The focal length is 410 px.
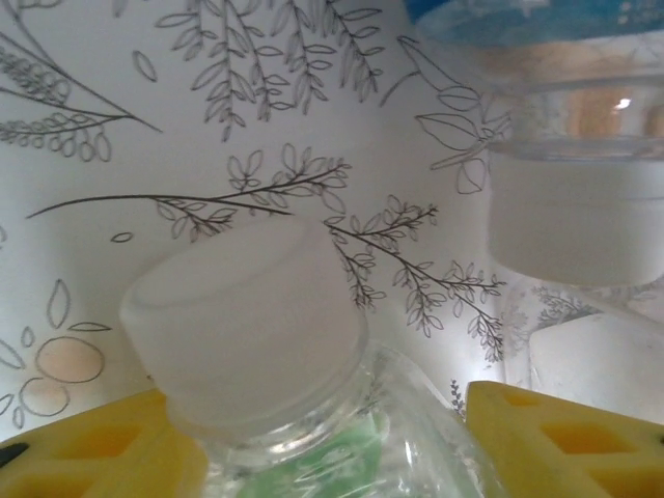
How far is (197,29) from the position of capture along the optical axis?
7.7 centimetres

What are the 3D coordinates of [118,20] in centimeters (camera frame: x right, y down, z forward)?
(-4.0, -4.2, 7.3)

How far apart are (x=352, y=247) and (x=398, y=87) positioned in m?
0.038

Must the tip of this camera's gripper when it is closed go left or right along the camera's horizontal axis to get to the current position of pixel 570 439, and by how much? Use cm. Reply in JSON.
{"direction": "right", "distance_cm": 4.0}

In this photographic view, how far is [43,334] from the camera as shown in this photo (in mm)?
83

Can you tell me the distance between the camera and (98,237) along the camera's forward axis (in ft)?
0.267

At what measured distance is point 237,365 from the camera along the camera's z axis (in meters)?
0.097

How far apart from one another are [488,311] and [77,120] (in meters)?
0.110

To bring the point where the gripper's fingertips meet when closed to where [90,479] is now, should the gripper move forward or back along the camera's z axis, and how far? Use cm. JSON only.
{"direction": "back", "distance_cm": 3.7}

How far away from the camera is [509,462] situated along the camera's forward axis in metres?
0.072

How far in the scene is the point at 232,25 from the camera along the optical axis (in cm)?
7.9

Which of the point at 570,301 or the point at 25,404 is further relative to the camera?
the point at 570,301

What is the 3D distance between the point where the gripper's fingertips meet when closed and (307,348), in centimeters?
1.5

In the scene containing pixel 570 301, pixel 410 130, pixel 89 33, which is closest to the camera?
pixel 89 33

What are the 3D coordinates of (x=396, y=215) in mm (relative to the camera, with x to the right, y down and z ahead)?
(15, -8, 100)

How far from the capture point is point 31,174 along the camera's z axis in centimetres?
7.5

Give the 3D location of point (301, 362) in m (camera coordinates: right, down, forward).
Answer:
(-0.009, 0.029, 0.102)

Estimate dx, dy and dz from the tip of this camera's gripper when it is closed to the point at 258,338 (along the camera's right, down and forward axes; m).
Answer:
(-0.020, -0.013, 0.004)

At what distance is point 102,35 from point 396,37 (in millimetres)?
59

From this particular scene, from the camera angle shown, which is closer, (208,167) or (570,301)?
(208,167)

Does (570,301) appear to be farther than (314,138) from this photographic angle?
Yes

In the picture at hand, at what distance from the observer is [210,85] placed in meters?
0.080

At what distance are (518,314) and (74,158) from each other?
11.9cm

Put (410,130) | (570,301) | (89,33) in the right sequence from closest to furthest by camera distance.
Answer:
1. (89,33)
2. (410,130)
3. (570,301)

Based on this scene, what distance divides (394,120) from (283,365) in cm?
6.5

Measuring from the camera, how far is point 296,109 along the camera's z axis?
86 mm

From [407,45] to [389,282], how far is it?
0.184 feet
